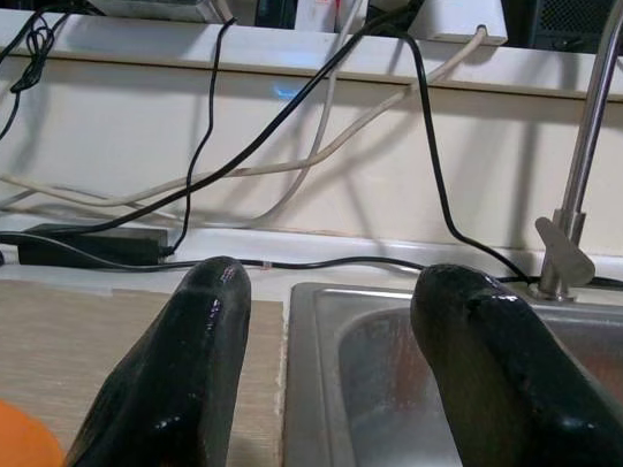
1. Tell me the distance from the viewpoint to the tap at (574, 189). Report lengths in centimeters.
45.1
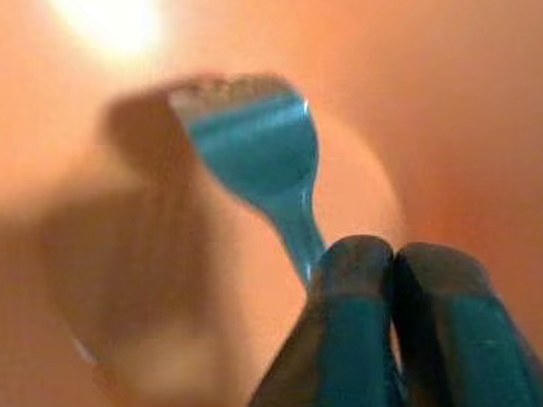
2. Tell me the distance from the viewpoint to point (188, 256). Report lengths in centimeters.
16.3
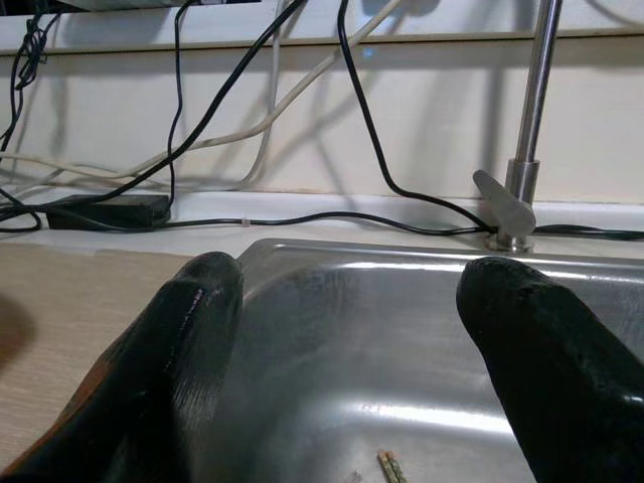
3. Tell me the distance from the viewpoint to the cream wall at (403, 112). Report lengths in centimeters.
44.6
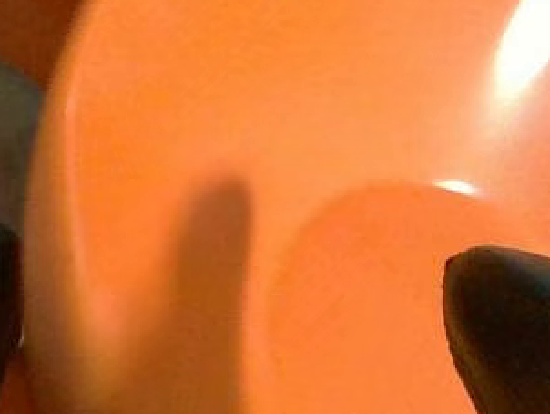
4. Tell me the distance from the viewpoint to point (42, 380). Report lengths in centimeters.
8.5
